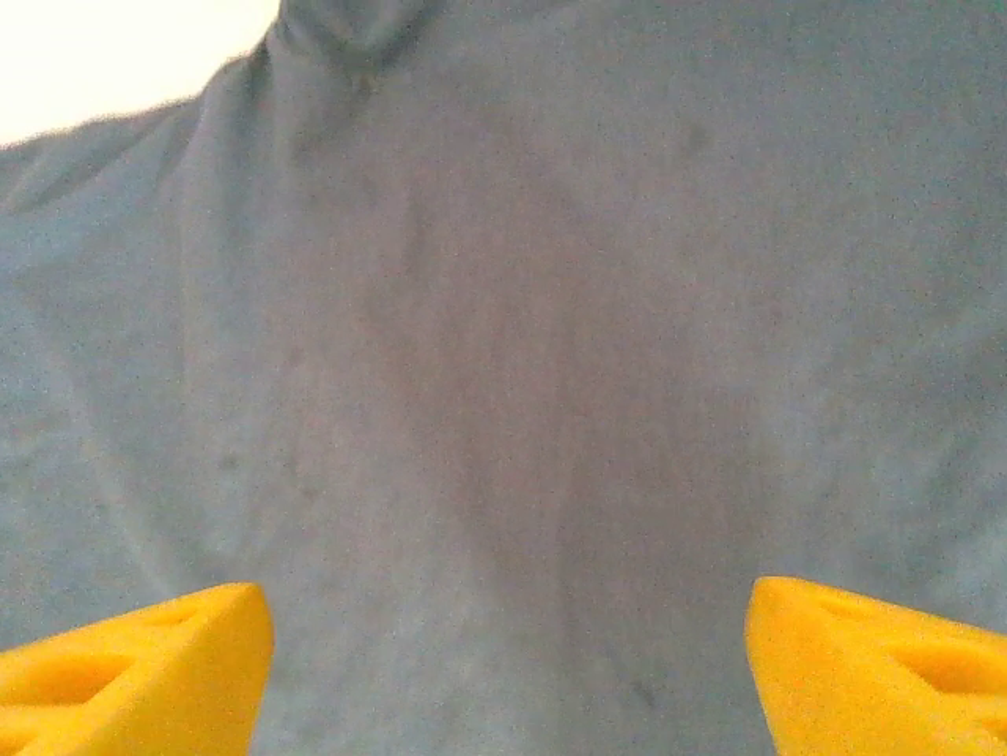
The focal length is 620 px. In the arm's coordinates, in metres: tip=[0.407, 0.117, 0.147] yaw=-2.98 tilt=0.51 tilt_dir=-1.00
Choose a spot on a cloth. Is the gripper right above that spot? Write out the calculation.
Cloth: at (501, 329)
Where the gripper would land: (583, 483)
Offset right in the picture ≈ -0.029 m
Offset up in the picture ≈ 0.054 m
Picture right, in the arm's axes = (cos(yaw), sin(yaw)) = (cos(-2.98), sin(-2.98)) = (-0.987, -0.161)
Picture up, in the arm's axes = (-sin(yaw), cos(yaw)) = (0.161, -0.987)
Move = offset right · picture right + offset up · picture up = -0.029 · (-0.987, -0.161) + 0.054 · (0.161, -0.987) = (0.037, -0.049) m
Target = tip + move = (0.407, 0.117) + (0.037, -0.049) = (0.444, 0.068) m
Length of the move = √(0.037² + (-0.049)²) = 0.061 m
Lined up (within 0.02 m)? 0.061 ≥ 0.02, so no
